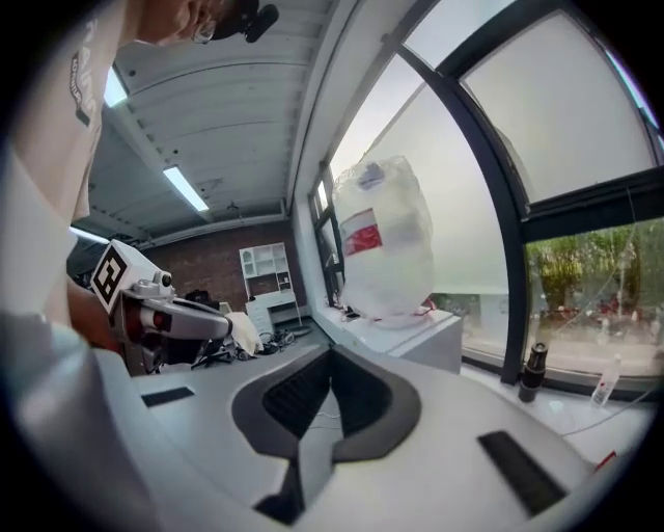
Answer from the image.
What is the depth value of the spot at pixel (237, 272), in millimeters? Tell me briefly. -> Measured from the camera, the spot at pixel (237, 272) is 3243 mm away.
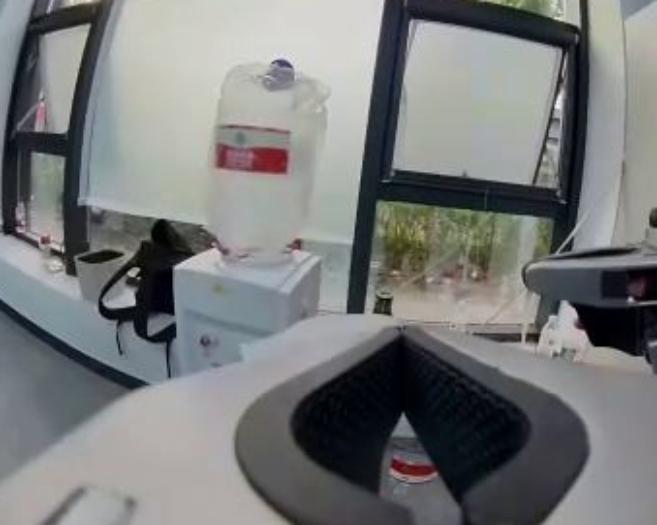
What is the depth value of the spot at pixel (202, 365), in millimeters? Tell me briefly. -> Measured from the camera, the spot at pixel (202, 365) is 789 mm away.
